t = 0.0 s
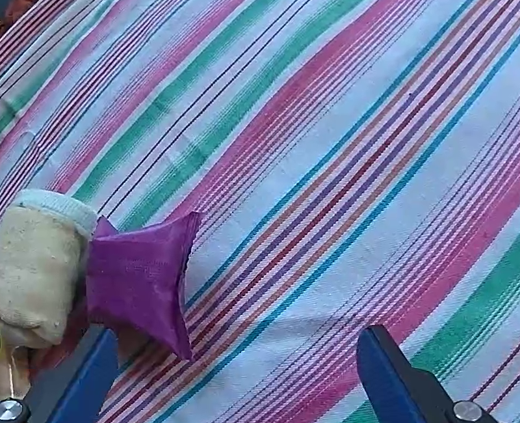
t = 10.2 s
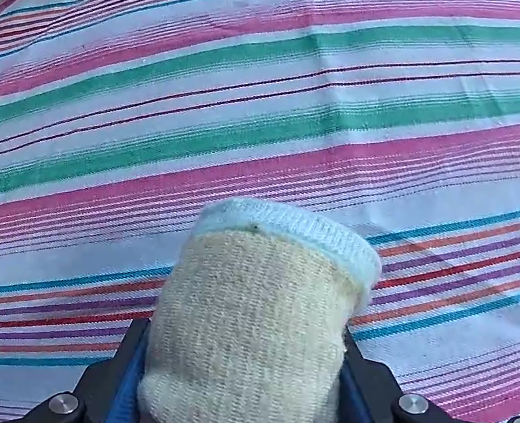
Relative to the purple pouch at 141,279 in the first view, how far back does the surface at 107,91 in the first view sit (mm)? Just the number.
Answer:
87
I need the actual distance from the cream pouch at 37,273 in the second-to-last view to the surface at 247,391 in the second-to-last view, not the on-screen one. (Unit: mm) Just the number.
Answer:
107
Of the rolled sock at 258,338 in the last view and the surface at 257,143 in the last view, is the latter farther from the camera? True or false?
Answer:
true
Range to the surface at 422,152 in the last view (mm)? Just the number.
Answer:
146
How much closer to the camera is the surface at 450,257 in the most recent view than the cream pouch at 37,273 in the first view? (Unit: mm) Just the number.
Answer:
33
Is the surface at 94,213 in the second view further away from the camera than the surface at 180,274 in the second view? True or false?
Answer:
true
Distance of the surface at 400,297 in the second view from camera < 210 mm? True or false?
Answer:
true
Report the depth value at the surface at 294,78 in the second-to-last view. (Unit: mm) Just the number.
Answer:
179
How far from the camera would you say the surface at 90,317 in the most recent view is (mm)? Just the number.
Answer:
131
